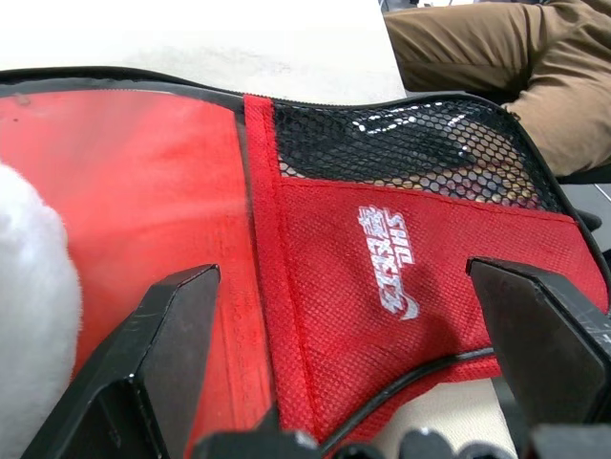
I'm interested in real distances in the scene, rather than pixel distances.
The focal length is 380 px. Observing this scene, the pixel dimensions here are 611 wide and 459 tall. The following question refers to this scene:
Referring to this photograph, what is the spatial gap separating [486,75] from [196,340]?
2.400 feet

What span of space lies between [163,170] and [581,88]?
2.080 feet

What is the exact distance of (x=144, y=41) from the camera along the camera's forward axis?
181mm

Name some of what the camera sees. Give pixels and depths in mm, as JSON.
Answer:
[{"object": "case", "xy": [383, 287], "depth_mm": 113}]

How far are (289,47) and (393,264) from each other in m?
0.143

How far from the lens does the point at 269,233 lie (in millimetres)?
115

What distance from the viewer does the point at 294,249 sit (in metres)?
0.114

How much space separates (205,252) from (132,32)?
0.139 m

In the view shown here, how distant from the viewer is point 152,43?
0.594 feet

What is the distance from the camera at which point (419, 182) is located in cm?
14.3

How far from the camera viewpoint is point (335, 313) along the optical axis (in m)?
0.106

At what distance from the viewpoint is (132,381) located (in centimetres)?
5.7

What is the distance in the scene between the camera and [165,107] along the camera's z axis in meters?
0.138

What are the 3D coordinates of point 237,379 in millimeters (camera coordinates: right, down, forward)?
(-17, 37, 94)

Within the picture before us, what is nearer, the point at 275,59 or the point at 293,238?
the point at 293,238

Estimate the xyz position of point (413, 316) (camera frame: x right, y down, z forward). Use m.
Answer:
(0.031, 0.025, 0.111)

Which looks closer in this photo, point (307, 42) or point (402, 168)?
point (402, 168)

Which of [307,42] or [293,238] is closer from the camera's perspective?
[293,238]
